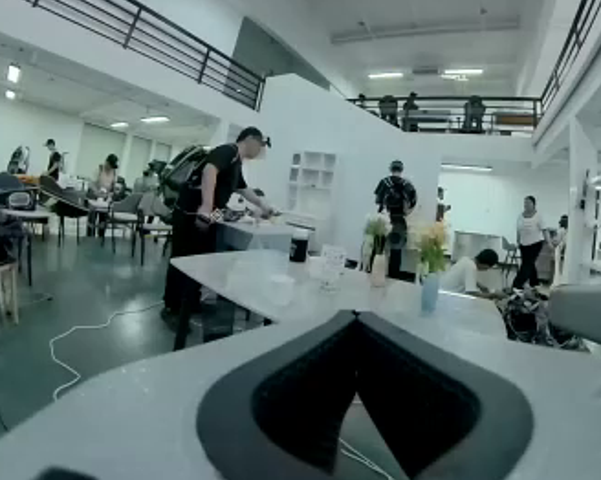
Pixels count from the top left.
Q: I want to know how far the marble table seen at (283,284) is from the camera. No need to be exact. Say it as you would aloud.
A: Eighty-three centimetres
Q: Looking from the camera, how much further away is point (338,98) than the blue vase seen at (431,294)? No need to be exact. Say it as you would aloud.
A: Three hundred seventy-six centimetres
Q: Looking at this photo, what's the depth of point (123,81)? No need to be exact. Say it as you would aloud.
A: Three hundred forty-six centimetres
Q: Compared with point (132,48), is point (442,248) farther from the camera? Yes or no?
A: No
Q: Tell me how far into the scene point (158,0) sits, measured from the camera. No need to be exact. Say it as you would aloud.
A: Three hundred thirty-eight centimetres
Q: please estimate depth for point (200,52)
No need to be exact. Say it as you would aloud.
A: Four hundred fifteen centimetres
